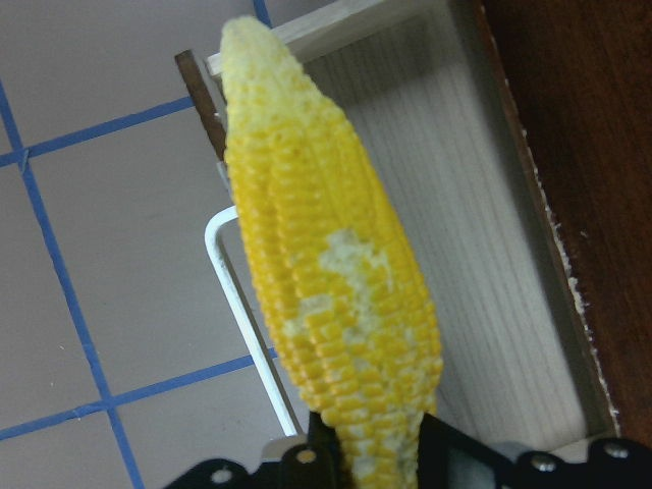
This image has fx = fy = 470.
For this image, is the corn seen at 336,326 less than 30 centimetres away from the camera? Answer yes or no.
Yes.
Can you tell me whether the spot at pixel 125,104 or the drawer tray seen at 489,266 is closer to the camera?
The drawer tray seen at 489,266 is closest.
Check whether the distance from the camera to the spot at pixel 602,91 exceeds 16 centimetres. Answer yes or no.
Yes.
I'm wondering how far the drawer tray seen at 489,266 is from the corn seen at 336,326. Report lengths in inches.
That's roughly 8.6 inches.
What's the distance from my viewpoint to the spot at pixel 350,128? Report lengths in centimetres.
Approximately 13.6 centimetres.
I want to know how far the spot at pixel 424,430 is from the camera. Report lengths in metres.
Close to 0.126 metres.
